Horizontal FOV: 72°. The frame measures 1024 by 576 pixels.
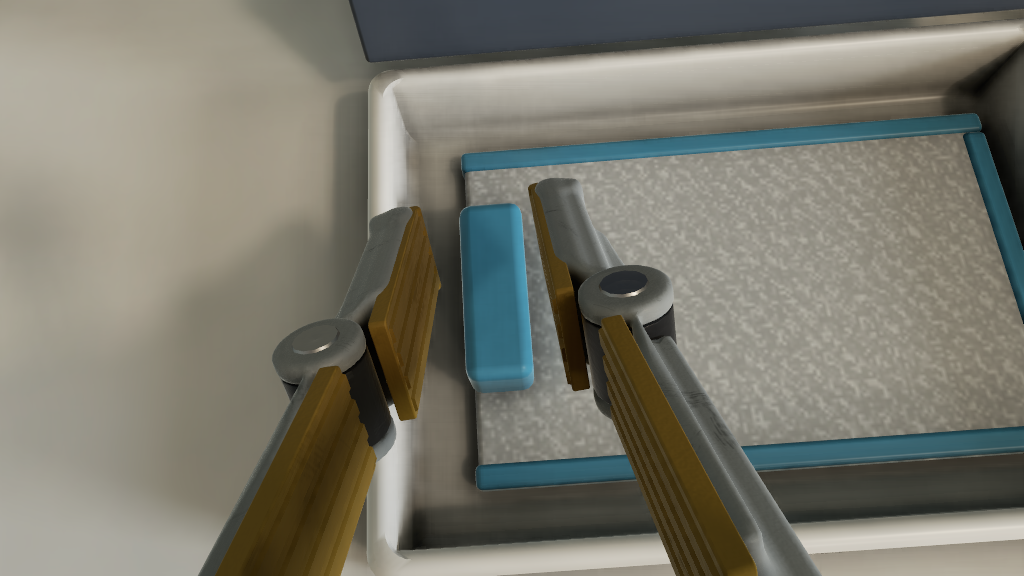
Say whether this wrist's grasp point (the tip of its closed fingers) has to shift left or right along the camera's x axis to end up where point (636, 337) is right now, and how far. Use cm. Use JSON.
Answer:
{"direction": "right", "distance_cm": 2.7}

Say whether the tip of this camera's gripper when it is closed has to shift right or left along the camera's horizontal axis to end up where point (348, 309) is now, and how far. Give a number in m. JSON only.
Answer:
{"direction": "left", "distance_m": 0.025}

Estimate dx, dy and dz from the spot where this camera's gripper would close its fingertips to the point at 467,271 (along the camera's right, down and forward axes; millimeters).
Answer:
(-7, 0, 55)

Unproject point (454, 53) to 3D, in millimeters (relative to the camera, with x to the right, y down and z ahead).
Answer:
(-20, -82, 248)

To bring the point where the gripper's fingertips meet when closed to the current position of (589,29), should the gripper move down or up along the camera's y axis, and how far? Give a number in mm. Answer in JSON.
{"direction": "up", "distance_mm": 83}

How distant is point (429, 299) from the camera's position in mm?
177

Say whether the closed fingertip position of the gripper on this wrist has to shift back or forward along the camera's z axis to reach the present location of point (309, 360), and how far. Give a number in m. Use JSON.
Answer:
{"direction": "back", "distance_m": 0.048}

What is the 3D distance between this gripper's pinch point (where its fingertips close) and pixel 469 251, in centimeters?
5.8

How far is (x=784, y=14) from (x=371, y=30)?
140 mm

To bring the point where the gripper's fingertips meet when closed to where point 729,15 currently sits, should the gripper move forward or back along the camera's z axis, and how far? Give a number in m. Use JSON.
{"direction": "forward", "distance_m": 0.068}

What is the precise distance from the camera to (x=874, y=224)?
0.816 feet

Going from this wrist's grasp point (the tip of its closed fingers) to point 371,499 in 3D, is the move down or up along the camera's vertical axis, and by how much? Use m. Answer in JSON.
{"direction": "down", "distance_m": 0.065}

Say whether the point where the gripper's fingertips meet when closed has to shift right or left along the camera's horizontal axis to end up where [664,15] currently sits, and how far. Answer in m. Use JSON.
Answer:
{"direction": "right", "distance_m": 0.059}

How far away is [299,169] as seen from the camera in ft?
0.917

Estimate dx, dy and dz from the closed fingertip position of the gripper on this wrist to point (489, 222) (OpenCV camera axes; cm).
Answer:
(0.0, -1.6, 6.0)

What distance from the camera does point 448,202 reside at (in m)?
0.269

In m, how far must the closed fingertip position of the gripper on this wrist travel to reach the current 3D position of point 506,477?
0.083

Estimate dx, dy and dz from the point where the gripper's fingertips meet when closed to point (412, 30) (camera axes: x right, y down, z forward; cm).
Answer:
(-2.6, -8.2, 6.6)
